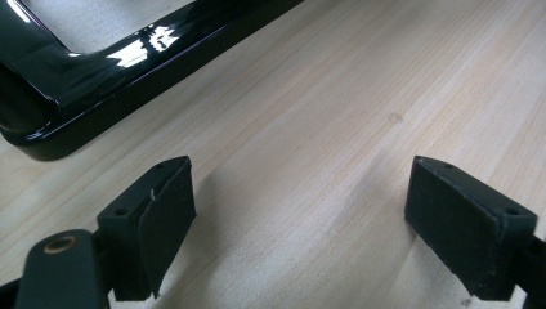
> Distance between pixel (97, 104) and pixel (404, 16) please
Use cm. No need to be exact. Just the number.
16
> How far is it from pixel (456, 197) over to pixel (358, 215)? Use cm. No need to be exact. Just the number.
4
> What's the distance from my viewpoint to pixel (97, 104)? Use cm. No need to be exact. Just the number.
11
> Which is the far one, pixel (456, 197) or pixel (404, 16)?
pixel (404, 16)
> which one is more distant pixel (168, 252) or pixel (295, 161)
pixel (295, 161)
